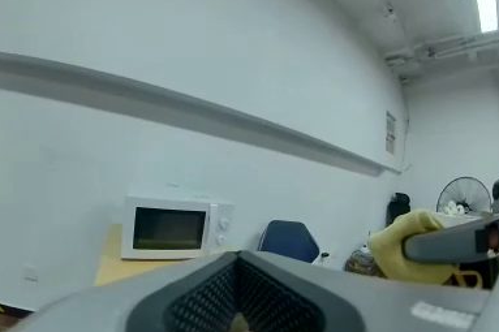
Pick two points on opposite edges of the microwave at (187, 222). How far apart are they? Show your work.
Actual size ≈ 40.7 cm
Opposite edges: (121, 222), (231, 222)
Size in the image = 231 − 121 = 110 px
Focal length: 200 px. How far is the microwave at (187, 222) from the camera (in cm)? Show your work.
Distance = focal length × actual size ÷ size in the image = 200 × 40.7 ÷ 110 = 74.0 cm
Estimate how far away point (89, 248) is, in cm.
93.3
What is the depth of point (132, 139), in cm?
105.6
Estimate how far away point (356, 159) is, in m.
2.062
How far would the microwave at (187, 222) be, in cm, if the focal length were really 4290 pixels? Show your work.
Distance = focal length × actual size ÷ size in the image = 4290 × 40.7 ÷ 110 = 1587.3 cm
